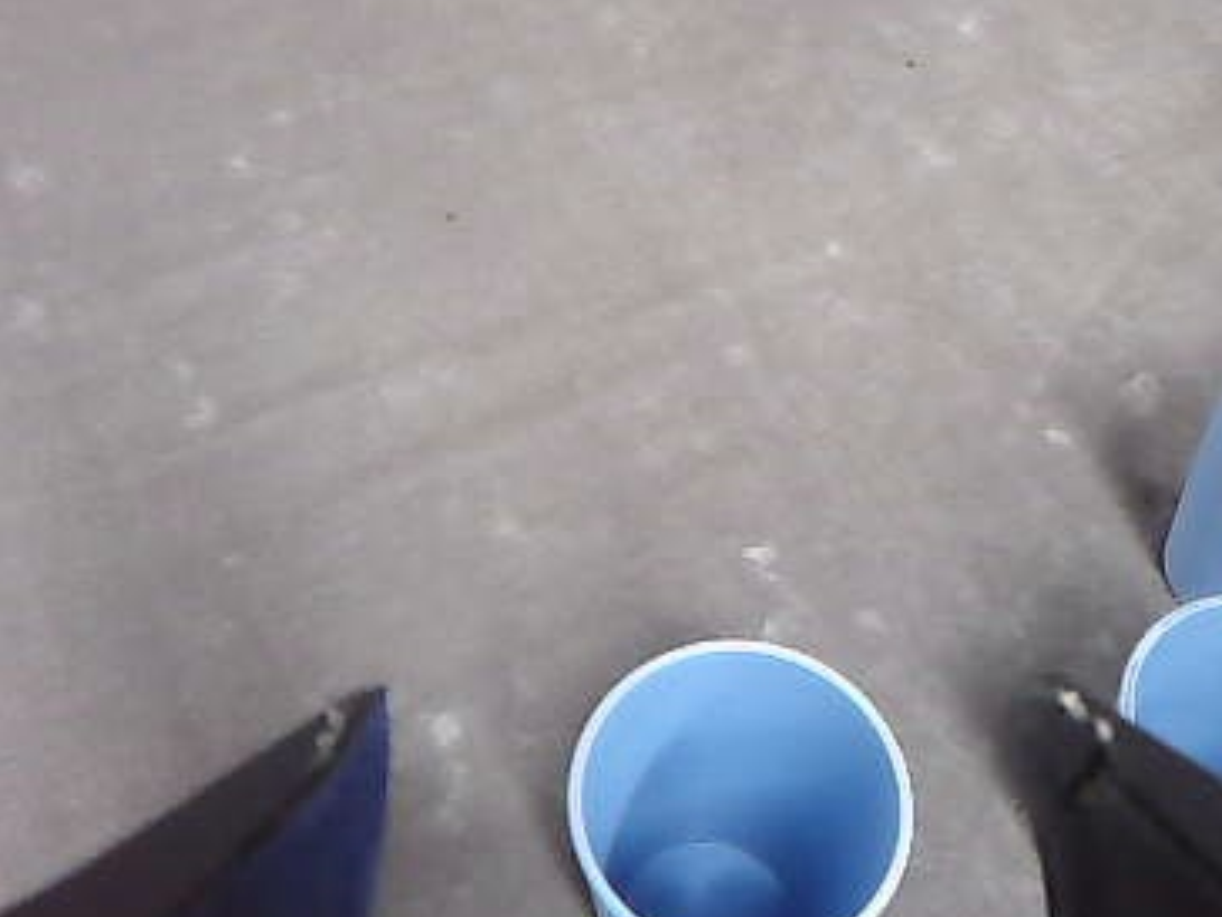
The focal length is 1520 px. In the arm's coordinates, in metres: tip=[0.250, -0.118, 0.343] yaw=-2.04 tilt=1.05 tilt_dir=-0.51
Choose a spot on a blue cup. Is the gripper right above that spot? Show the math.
Blue cup: pixel (736, 777)
Where the gripper would land: below the image
Gap right in the image ≈ 0.025 m
Gap up in the image ≈ 0.137 m
Image right, in the arm's axes = (cos(yaw), sin(yaw)) = (cos(-2.04), sin(-2.04)) = (-0.452, -0.892)
Image up, in the arm's axes = (-sin(yaw), cos(yaw)) = (0.892, -0.452)
Move = gap right · image right + gap up · image up = 0.025 · (-0.452, -0.892) + 0.137 · (0.892, -0.452) = (0.111, -0.084) m
Target = tip + move = (0.250, -0.118) + (0.111, -0.084) = (0.361, -0.202) m
Distance to move = √(0.111² + (-0.084)²) = 0.139 m
Lined up (within 0.02 m)? 0.139 ≥ 0.02, so no
